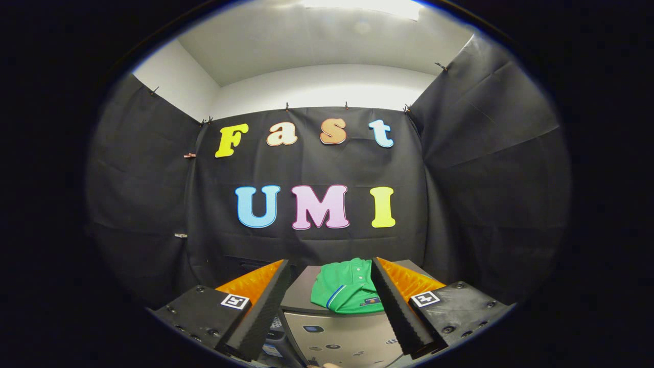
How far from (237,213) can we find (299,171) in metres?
0.538

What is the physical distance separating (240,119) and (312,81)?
1.106m

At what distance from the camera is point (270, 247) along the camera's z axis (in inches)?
37.72

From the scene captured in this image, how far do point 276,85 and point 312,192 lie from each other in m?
1.783

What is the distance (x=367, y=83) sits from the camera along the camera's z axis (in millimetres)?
1610

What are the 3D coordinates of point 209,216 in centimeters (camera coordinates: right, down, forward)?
(-88.4, 21.2, 96.9)

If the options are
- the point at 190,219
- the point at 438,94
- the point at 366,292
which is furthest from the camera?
the point at 190,219

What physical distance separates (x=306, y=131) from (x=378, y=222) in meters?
0.918

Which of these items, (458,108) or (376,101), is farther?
(376,101)

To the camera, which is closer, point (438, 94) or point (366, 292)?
point (366, 292)

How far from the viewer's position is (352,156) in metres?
1.149

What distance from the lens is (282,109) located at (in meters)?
1.266

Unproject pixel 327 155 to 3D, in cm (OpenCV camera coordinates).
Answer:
(-2.7, -28.4, 114.8)

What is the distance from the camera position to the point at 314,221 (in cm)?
102.4

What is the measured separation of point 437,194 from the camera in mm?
980

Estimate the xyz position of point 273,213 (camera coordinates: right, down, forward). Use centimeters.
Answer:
(-37.2, 16.5, 102.1)

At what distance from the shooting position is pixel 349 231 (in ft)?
3.340

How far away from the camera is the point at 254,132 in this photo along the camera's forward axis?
3.875 feet

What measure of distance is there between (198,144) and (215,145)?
24.5 cm

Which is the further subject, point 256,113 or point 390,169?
point 256,113

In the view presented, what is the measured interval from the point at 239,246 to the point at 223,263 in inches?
9.02

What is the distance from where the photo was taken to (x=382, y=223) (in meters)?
1.031

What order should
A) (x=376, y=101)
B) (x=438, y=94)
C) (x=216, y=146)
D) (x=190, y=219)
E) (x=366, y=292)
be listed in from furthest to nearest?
(x=376, y=101) → (x=216, y=146) → (x=190, y=219) → (x=438, y=94) → (x=366, y=292)
